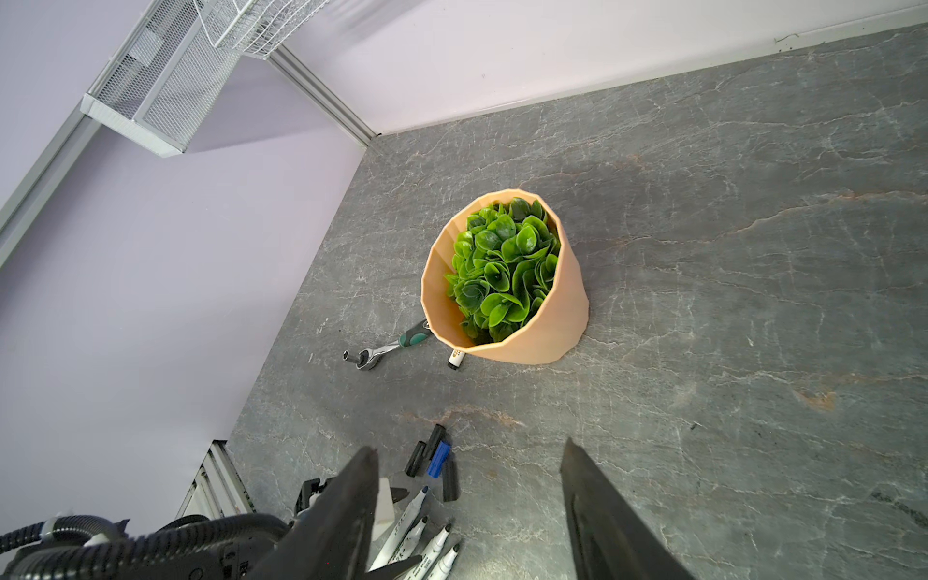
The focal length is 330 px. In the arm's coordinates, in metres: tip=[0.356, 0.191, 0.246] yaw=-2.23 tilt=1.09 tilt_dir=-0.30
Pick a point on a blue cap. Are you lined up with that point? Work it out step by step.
Blue cap: at (442, 450)
Where the gripper would land if lowered vertically: (629, 470)
Gap right in the image ≈ -0.185 m
Gap up in the image ≈ 0.020 m
Image right, in the arm's axes = (cos(yaw), sin(yaw)) = (cos(-2.23), sin(-2.23)) = (-0.612, -0.790)
Image up, in the arm's axes = (-sin(yaw), cos(yaw)) = (0.790, -0.612)
Move = gap right × image right + gap up × image up = -0.185 × (-0.612, -0.790) + 0.020 × (0.790, -0.612) = (0.129, 0.134) m
New position = tip + move = (0.356, 0.191) + (0.129, 0.134) = (0.485, 0.325) m
Length of the move = √(0.129² + 0.134²) = 0.186 m
Lined up (within 0.02 m)? 0.186 ≥ 0.02, so no
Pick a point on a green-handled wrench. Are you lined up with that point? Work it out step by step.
Green-handled wrench: at (365, 359)
Where the gripper would land if lowered vertically: (629, 470)
Gap right in the image ≈ -0.329 m
Gap up in the image ≈ 0.139 m
Image right, in the arm's axes = (cos(yaw), sin(yaw)) = (cos(-2.23), sin(-2.23)) = (-0.612, -0.790)
Image up, in the arm's axes = (-sin(yaw), cos(yaw)) = (0.790, -0.612)
Move = gap right × image right + gap up × image up = -0.329 × (-0.612, -0.790) + 0.139 × (0.790, -0.612) = (0.311, 0.175) m
New position = tip + move = (0.356, 0.191) + (0.311, 0.175) = (0.667, 0.366) m
Length of the move = √(0.311² + 0.175²) = 0.357 m
Lined up (within 0.02 m)? 0.357 ≥ 0.02, so no
